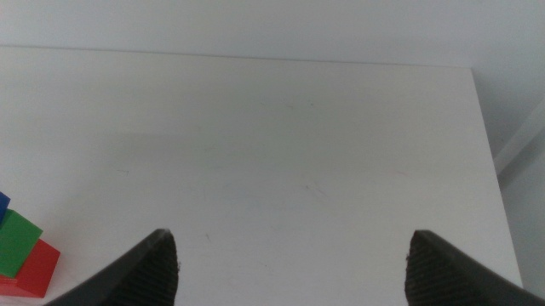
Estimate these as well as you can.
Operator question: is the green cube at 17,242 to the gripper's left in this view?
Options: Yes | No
Yes
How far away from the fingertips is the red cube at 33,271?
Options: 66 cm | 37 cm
37 cm
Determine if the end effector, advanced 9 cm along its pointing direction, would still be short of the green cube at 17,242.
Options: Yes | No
Yes
